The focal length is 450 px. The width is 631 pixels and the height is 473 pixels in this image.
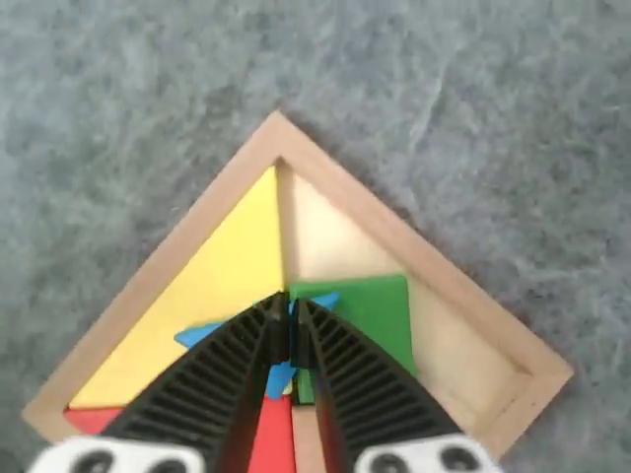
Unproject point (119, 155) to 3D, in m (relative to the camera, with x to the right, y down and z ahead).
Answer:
(-0.063, -0.025, 0.148)

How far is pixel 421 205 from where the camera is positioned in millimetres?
147

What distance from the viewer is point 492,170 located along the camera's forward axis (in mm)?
146

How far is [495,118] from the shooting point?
146 millimetres

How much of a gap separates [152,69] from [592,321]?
166 millimetres

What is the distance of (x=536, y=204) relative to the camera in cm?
14.6

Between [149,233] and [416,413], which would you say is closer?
[416,413]

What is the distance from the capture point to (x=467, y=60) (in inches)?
5.73

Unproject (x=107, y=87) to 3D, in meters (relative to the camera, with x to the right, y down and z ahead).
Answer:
(-0.067, -0.048, 0.148)

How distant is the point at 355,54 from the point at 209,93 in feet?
0.162

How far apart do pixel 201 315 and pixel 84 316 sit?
1.65 inches

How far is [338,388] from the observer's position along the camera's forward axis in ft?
0.303

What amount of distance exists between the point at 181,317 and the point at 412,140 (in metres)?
0.094

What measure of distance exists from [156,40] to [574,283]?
158 mm

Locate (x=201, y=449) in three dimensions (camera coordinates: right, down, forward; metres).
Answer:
(-0.019, 0.037, 0.077)

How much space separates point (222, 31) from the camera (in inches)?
5.79

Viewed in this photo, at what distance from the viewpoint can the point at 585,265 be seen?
0.480ft

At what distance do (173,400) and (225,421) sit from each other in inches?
0.44

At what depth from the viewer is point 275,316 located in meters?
0.115
